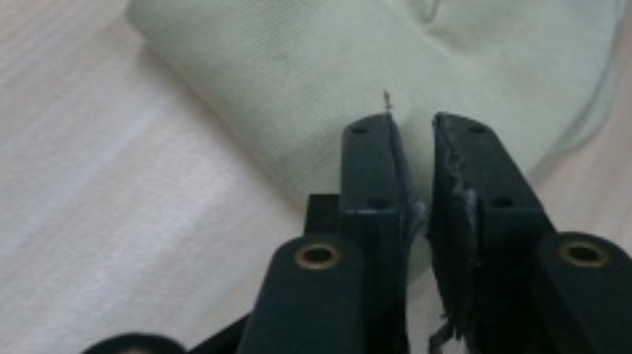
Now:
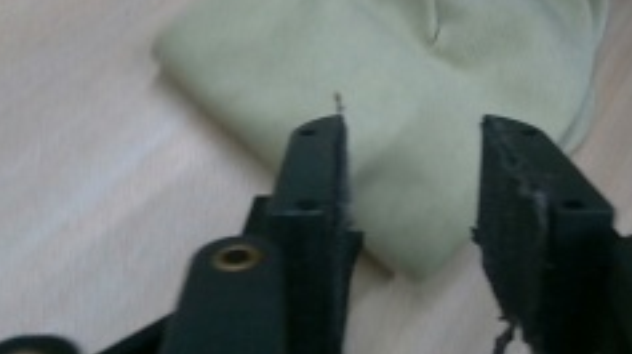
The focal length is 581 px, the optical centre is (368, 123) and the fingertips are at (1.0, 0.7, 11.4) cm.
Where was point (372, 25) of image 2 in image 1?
[362, 0]
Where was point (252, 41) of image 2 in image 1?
[231, 13]
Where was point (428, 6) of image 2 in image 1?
out of view
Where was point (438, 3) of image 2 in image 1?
out of view
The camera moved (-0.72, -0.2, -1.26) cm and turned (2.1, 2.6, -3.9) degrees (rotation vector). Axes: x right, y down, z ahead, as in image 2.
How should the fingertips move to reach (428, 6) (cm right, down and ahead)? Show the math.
Same point in image 1: out of view, so can't triangulate
Depth by eye ~ 14.4 cm
Right of the camera = (x - centre x) * depth / focal length = (428 - 368) * 14.4 / 581 = 1.5 cm
Down from the camera = (y - centre y) * depth / focal length = (6 - 123) * 14.4 / 581 = -2.9 cm
Offset = (right, down, depth) - fingertips = (1.5, -2.9, 14.4) - (1.0, 0.7, 11.4) = (0.5, -3.6, 3.0) cm
Between the fingers? no
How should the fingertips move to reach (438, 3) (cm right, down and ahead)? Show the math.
Same point in image 1: out of view, so can't triangulate
Depth by eye ~ 14.4 cm
Right of the camera = (x - centre x) * depth / focal length = (438 - 368) * 14.4 / 581 = 1.7 cm
Down from the camera = (y - centre y) * depth / focal length = (3 - 123) * 14.4 / 581 = -3.0 cm
Offset = (right, down, depth) - fingertips = (1.7, -3.0, 14.4) - (1.0, 0.7, 11.4) = (0.7, -3.7, 3.0) cm
Between the fingers? no
